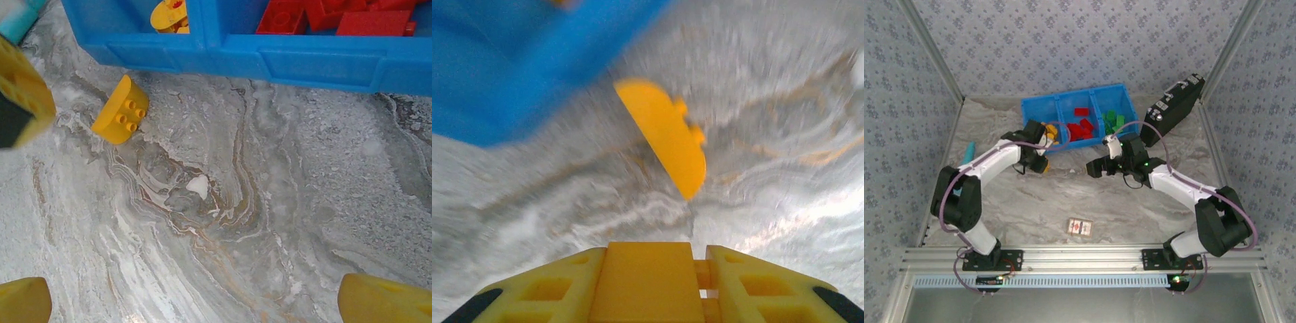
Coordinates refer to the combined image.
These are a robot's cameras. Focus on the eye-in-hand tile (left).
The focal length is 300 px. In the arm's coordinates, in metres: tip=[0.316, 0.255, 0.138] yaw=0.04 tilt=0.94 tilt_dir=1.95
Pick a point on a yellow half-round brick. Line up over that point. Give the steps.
Yellow half-round brick: at (122, 110)
Where the gripper would land: (271, 299)
Gap right in the picture: about -0.109 m
Gap up in the picture: about 0.166 m
Picture right, in the arm's axes = (cos(yaw), sin(yaw)) = (cos(0.04), sin(0.04)) = (0.999, 0.040)
Picture up, in the arm's axes = (-sin(yaw), cos(yaw)) = (-0.040, 0.999)
Move = gap right * picture right + gap up * picture up = -0.109 * (0.999, 0.040) + 0.166 * (-0.040, 0.999) = (-0.116, 0.161) m
Goal = tip + move = (0.316, 0.255) + (-0.116, 0.161) = (0.200, 0.416) m
Length of the move = sqrt((-0.116)^2 + 0.161^2) = 0.198 m
Lined up already (within 0.02 m)? 0.198 >= 0.02, so no
